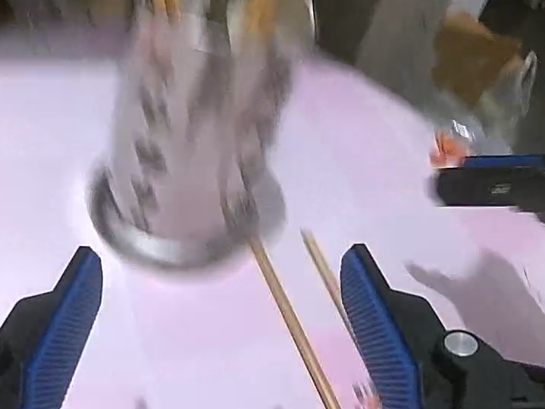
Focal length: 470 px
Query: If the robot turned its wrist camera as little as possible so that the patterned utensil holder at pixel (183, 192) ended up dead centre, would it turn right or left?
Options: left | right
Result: left
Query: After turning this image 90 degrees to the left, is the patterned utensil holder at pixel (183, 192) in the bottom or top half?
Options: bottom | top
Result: bottom
